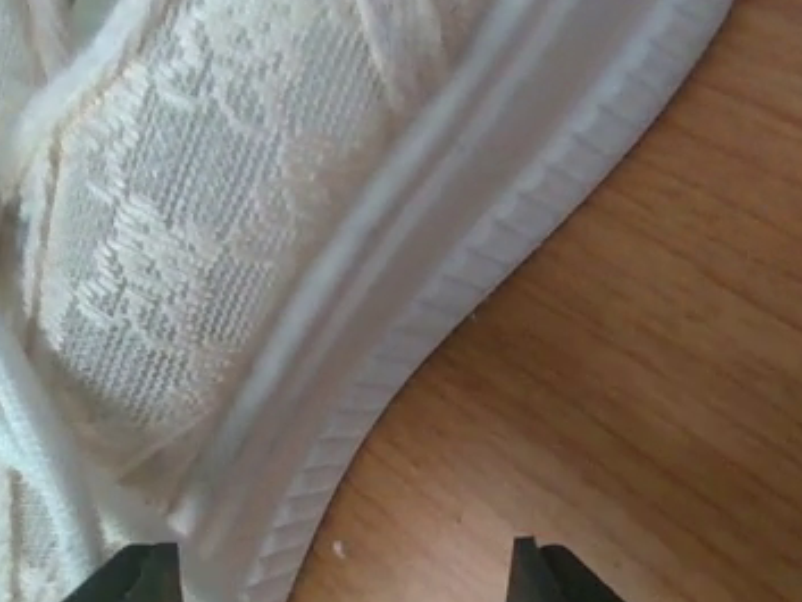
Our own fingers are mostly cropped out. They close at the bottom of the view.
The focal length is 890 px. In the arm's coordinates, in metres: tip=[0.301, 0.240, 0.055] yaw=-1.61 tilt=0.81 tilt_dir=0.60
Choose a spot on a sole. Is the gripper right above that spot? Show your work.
Sole: at (600, 21)
Going straight down, the gripper lands at: (507, 545)
Error right in the picture ≈ 0.025 m
Error up in the picture ≈ 0.065 m
Picture right, in the arm's axes = (cos(yaw), sin(yaw)) = (cos(-1.61), sin(-1.61)) = (-0.039, -0.999)
Picture up, in the arm's axes = (-sin(yaw), cos(yaw)) = (0.999, -0.039)
Move = error right * picture right + error up * picture up = 0.025 * (-0.039, -0.999) + 0.065 * (0.999, -0.039) = (0.064, -0.028) m
New position = tip + move = (0.301, 0.240) + (0.064, -0.028) = (0.365, 0.212) m
Distance to move = sqrt(0.064^2 + (-0.028)^2) = 0.070 m
Lined up (within 0.02 m)? 0.070 >= 0.02, so no
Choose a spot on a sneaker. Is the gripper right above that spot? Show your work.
Sneaker: at (298, 17)
Going straight down, the gripper lands at: (507, 545)
Error right in the picture ≈ 0.006 m, ignoring height (the point only appears left of the landing spot because of the viewpoint)
Error up in the picture ≈ 0.056 m
Picture right, in the arm's axes = (cos(yaw), sin(yaw)) = (cos(-1.61), sin(-1.61)) = (-0.039, -0.999)
Picture up, in the arm's axes = (-sin(yaw), cos(yaw)) = (0.999, -0.039)
Move = error right * picture right + error up * picture up = 0.006 * (-0.039, -0.999) + 0.056 * (0.999, -0.039) = (0.056, -0.008) m
New position = tip + move = (0.301, 0.240) + (0.056, -0.008) = (0.357, 0.232) m
Distance to move = sqrt(0.056^2 + (-0.008)^2) = 0.057 m
Lined up (within 0.02 m)? 0.057 >= 0.02, so no
